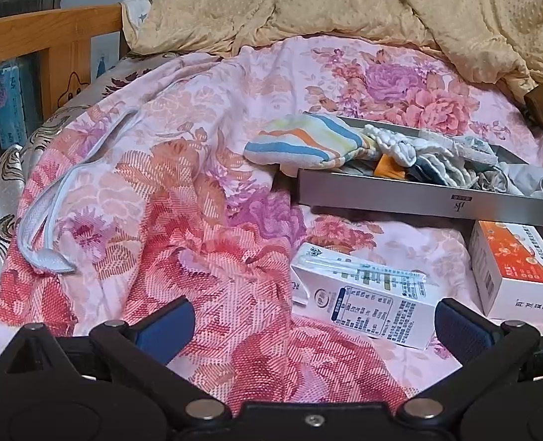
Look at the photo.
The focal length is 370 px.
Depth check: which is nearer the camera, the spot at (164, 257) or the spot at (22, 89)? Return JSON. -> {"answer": "spot at (164, 257)"}
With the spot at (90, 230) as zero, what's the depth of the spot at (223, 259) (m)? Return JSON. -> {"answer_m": 0.065}
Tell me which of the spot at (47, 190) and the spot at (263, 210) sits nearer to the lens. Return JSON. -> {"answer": "spot at (47, 190)"}
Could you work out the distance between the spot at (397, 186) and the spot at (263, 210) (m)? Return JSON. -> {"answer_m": 0.132}
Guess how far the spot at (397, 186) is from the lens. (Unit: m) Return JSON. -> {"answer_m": 0.346}
